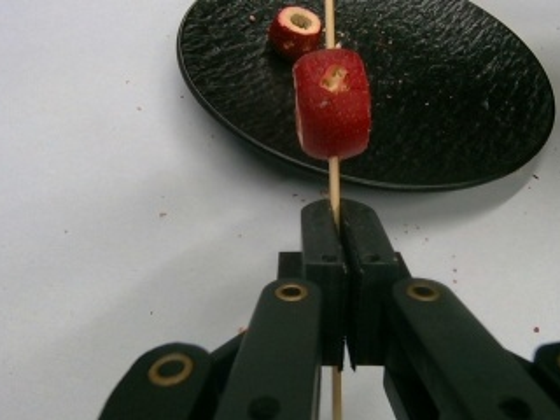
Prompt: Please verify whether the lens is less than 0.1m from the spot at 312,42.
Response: No

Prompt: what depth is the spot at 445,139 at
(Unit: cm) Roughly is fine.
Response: That's 19cm.

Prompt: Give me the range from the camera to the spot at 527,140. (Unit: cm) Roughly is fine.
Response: I'd say 18cm.

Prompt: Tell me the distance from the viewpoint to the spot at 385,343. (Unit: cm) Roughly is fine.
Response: Close to 8cm.

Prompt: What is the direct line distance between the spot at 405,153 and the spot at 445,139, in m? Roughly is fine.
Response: I get 0.03m.

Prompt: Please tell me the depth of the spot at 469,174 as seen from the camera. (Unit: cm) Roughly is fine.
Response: Somewhere near 16cm.

